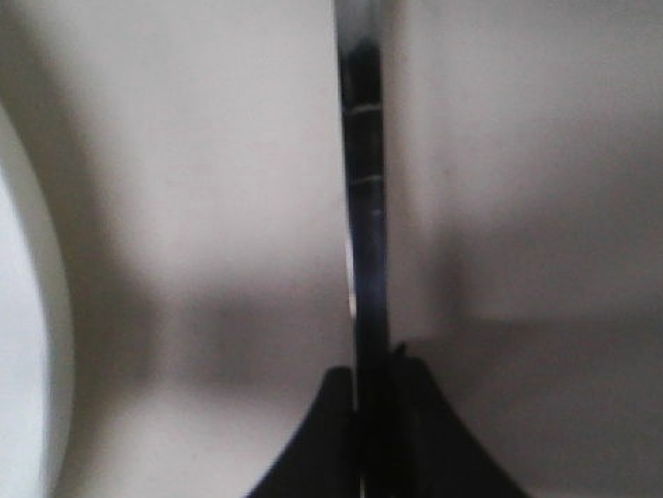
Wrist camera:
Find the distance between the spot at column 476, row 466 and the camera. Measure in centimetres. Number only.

8.1

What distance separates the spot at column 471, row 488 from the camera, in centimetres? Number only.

7.6

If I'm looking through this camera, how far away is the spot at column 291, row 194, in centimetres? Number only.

11.9

